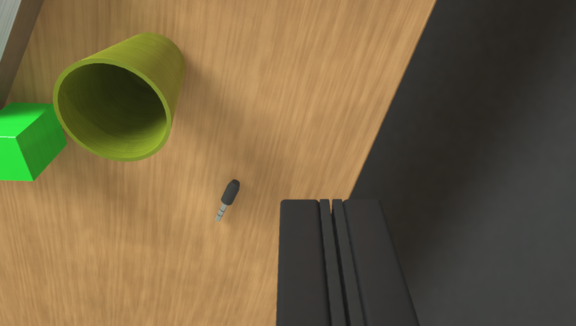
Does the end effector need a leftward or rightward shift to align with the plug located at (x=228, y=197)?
Left.
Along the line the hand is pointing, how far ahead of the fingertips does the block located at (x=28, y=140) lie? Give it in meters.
0.202 m.
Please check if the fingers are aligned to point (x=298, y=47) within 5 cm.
Yes.
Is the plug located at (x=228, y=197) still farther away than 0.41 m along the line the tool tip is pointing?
No.
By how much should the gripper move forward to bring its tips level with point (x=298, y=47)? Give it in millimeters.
251 mm.
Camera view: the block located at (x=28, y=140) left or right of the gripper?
Left.
